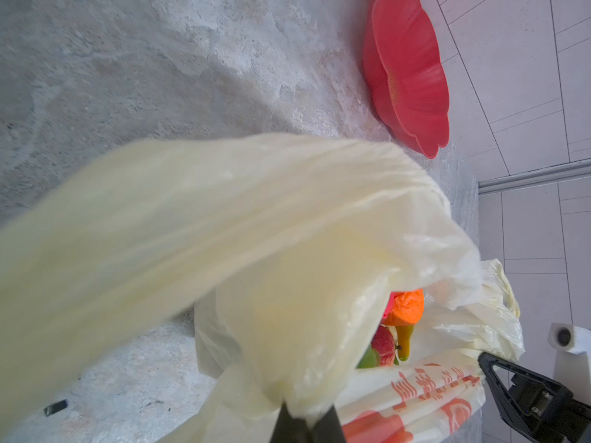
Quick one: depth of pixel (181, 354), in m? Answer: roughly 0.165 m
Pixel (194, 35): less than 0.14 m from camera? Answer: no
How far away from the viewer does pixel (565, 116) sit, in m? Answer: roughly 0.519 m
Tell me the distance from the viewpoint to pixel (82, 399). [m] Answer: roughly 0.134 m
What's the distance to pixel (490, 249) from the camera position, in m? Answer: roughly 0.724 m
Which is the far one, pixel (505, 173) or pixel (515, 37)? Answer: pixel (505, 173)
What's the as-the-crow-flies distance from pixel (505, 173) to pixel (515, 37), in m? Answer: roughly 0.396 m
Can you measure pixel (565, 116) to pixel (82, 399), in m? Answer: roughly 0.855 m
